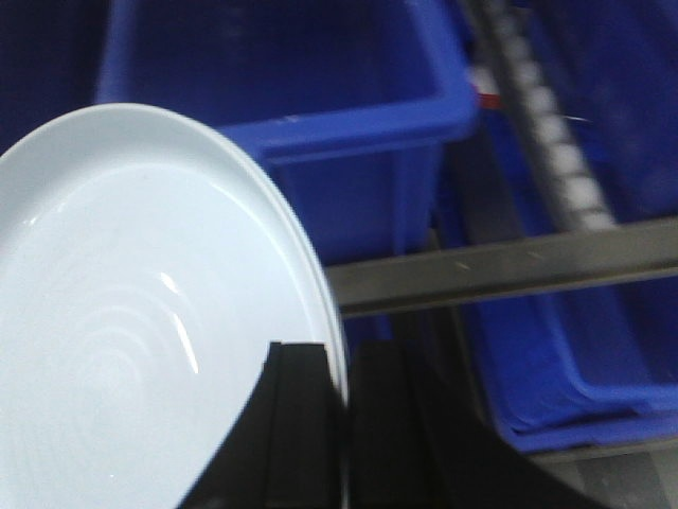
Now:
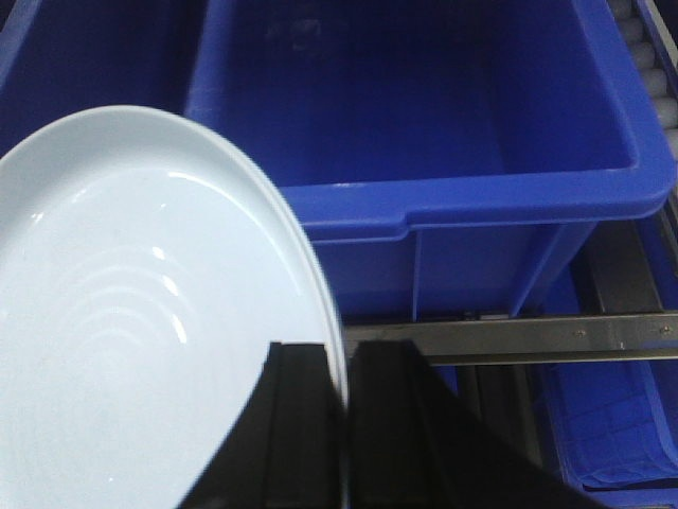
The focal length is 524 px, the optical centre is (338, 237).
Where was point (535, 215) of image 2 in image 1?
[369, 141]
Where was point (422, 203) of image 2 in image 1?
[275, 138]
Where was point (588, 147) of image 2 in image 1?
[425, 90]
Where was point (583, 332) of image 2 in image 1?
[458, 261]
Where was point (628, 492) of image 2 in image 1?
[554, 431]
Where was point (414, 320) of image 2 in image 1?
hidden
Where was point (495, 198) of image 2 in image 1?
[334, 129]
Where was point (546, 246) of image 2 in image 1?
[396, 175]
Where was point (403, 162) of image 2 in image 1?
hidden
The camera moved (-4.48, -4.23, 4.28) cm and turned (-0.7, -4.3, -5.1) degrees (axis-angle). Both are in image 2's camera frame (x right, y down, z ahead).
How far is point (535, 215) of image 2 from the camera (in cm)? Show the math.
Same point in image 1: (369, 141)
Lens distortion: small
Without the rotation = (369, 141) rotated by (0.7, 4.3, 5.1) degrees = (418, 139)
Shift in x = 418 − 535 = -117 px
Pixels from centre = 418 − 338 = 80 px
Depth = (focal length × move right − pixels from centre × move ahead) ÷ shift = (524 × (-4.48) − 80 × 4.28) ÷ (-117) = (-2347.52 − 342.4) ÷ (-117) = -2689.92 ÷ (-117) = 23.0 cm
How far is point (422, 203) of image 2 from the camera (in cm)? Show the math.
Same point in image 1: (275, 138)
Lens distortion: small
Without the rotation = (275, 138) rotated by (0.7, 4.3, 5.1) degrees = (324, 128)
Shift in x = 324 − 422 = -98 px
Pixels from centre = 324 − 338 = -14 px
Depth = (focal length × move right − pixels from centre × move ahead) ÷ shift = (524 × (-4.48) − (-14) × 4.28) ÷ (-98) = (-2347.52 − (-59.92)) ÷ (-98) = -2287.6 ÷ (-98) = 23.3 cm
